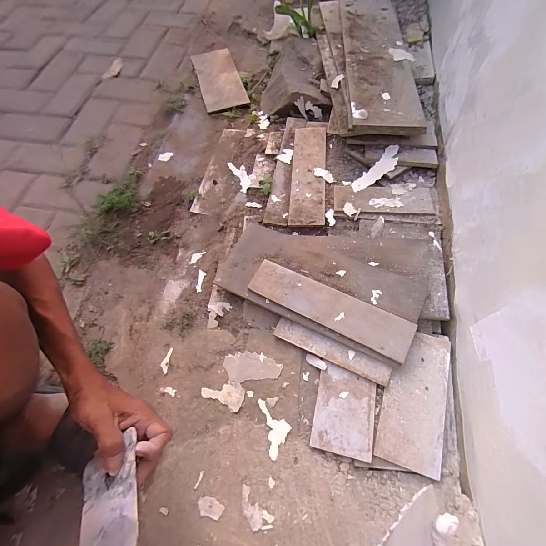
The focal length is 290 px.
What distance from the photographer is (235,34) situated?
108.2cm

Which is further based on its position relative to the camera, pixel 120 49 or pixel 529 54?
pixel 120 49

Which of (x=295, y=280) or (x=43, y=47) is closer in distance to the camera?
(x=295, y=280)

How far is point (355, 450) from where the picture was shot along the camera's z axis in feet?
1.323

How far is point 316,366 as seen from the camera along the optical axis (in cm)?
47.2

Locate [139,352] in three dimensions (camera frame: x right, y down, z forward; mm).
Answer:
(-247, 147, 528)

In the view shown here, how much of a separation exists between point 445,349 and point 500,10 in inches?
21.75

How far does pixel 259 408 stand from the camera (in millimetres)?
460

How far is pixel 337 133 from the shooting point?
686mm

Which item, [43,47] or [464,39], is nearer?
[464,39]

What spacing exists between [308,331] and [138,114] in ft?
2.725

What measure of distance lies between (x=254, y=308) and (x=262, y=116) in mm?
599

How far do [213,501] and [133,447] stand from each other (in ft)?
0.545

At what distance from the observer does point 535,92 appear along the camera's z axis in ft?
1.189

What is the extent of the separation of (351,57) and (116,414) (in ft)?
2.836

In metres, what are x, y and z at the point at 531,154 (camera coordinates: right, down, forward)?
(0.316, -0.144, 0.349)

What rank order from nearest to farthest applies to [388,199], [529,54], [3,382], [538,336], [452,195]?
1. [3,382]
2. [538,336]
3. [529,54]
4. [452,195]
5. [388,199]

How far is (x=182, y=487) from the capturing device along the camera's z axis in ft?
1.326

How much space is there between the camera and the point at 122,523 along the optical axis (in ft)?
0.866

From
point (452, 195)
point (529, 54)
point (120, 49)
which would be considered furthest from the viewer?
point (120, 49)

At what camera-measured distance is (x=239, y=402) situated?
46.6 cm

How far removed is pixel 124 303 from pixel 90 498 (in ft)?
1.152

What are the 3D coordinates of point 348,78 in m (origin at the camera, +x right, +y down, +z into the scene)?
(0.181, -0.470, 0.690)
